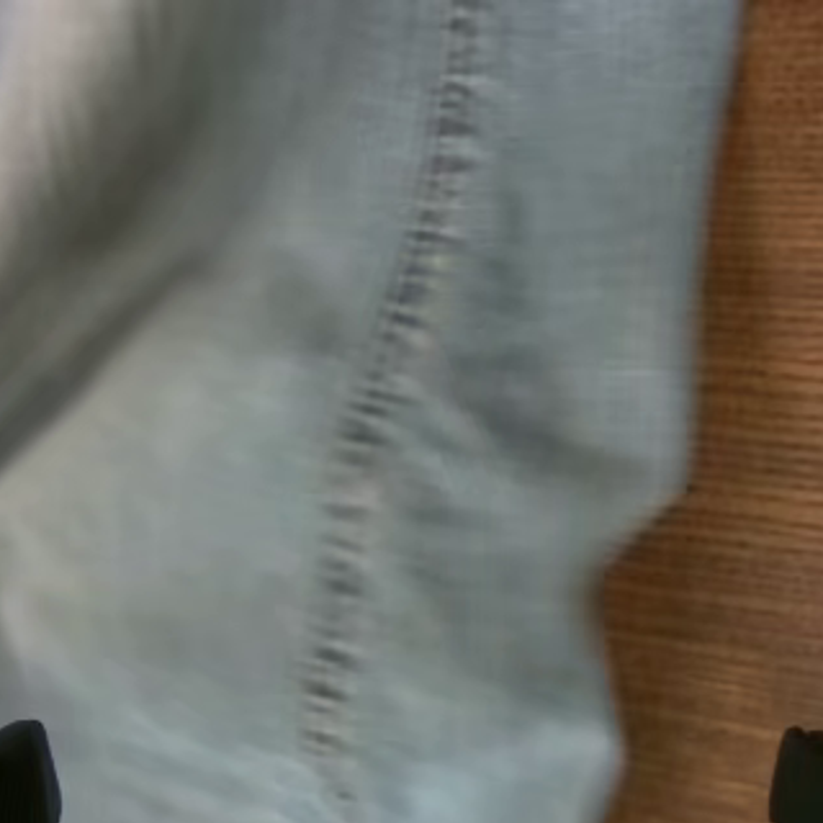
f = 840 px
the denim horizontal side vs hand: Left
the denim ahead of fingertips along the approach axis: 11 cm
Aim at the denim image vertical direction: Up
